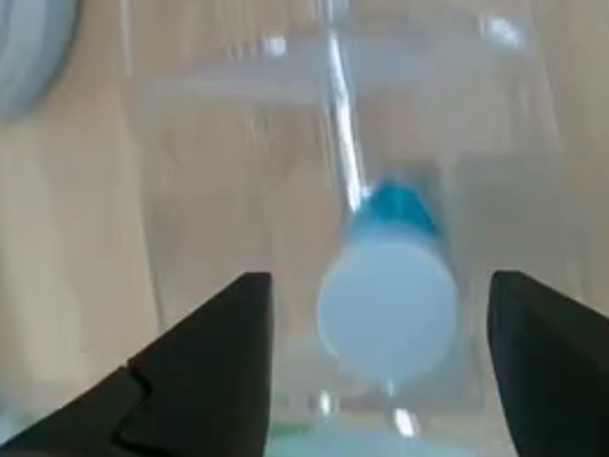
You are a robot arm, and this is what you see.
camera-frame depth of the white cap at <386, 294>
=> 0.109 metres.
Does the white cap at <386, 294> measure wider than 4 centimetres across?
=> No.
